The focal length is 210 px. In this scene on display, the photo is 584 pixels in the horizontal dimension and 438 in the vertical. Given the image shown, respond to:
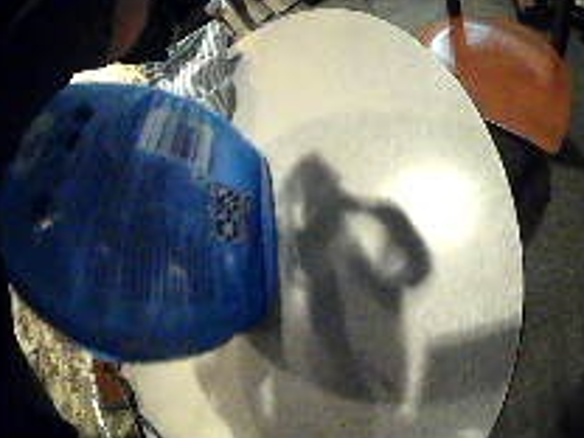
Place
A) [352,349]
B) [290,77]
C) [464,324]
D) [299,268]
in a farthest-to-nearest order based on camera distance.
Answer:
[290,77]
[299,268]
[352,349]
[464,324]

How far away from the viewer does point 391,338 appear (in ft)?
0.207

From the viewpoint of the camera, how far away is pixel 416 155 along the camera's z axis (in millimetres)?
79

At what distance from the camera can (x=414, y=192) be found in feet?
0.248

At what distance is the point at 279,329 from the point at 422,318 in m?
0.065

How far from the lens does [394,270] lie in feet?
0.234

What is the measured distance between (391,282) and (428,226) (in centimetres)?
2.5

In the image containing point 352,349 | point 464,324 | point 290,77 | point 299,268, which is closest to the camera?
point 464,324

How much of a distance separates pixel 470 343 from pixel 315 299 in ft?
0.208

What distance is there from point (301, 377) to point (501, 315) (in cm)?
8.3

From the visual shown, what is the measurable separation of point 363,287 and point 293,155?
85 millimetres

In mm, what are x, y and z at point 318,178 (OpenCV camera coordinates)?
(13, -21, 109)

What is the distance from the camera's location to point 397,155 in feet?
0.280

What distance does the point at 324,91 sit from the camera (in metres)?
0.127

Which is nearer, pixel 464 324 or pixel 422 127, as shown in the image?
pixel 464 324

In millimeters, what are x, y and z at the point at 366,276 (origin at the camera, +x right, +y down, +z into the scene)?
(29, 23, 77)

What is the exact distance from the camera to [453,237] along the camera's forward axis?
0.061 meters

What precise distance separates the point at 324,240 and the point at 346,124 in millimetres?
64

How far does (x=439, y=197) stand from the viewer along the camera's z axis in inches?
2.69

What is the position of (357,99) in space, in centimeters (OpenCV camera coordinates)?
(3.5, -7.0, 10.9)

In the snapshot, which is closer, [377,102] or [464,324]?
[464,324]

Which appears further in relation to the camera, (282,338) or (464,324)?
(282,338)

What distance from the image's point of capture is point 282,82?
0.161 meters
